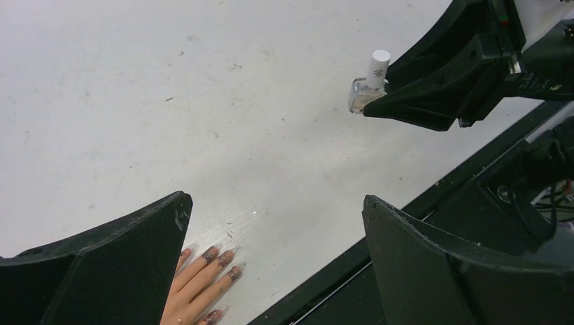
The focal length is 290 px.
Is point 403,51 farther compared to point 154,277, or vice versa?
point 403,51

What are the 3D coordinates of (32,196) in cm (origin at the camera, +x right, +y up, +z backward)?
(-34.3, -4.0, -39.3)

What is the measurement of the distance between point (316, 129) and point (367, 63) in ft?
0.583

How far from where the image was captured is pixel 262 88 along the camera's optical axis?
19.55 inches

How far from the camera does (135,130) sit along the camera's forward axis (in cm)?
44.3

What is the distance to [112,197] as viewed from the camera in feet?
1.328

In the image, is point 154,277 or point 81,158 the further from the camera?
point 81,158

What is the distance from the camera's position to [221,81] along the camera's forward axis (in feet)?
1.615

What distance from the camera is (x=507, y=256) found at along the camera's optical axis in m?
0.077

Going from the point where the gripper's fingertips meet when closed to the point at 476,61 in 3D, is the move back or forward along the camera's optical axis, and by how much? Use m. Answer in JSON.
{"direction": "forward", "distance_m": 0.046}

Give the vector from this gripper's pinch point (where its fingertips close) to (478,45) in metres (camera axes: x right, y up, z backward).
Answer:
(0.134, 0.097, -0.044)

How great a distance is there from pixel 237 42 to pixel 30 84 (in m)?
0.333

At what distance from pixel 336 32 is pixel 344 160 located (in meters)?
0.267

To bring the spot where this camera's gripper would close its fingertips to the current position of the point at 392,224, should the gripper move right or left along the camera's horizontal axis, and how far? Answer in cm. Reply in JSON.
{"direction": "right", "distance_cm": 4.5}

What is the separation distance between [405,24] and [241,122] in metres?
0.401

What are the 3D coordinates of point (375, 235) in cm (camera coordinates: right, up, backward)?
(3.9, -3.0, -12.8)

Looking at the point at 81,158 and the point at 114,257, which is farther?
the point at 81,158

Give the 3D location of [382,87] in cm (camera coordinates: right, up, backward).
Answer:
(9.1, 7.4, -27.6)

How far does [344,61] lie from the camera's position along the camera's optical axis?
1.769ft

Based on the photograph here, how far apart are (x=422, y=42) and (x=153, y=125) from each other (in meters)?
0.380

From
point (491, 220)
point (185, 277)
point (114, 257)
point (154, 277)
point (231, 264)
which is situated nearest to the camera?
point (114, 257)

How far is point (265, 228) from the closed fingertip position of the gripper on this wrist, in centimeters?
27.7

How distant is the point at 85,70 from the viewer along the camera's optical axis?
469 mm

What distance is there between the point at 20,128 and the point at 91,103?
0.328 feet

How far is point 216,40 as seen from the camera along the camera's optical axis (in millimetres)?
521

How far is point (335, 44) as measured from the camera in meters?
0.551

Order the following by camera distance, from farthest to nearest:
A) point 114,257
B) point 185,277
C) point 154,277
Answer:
1. point 185,277
2. point 154,277
3. point 114,257
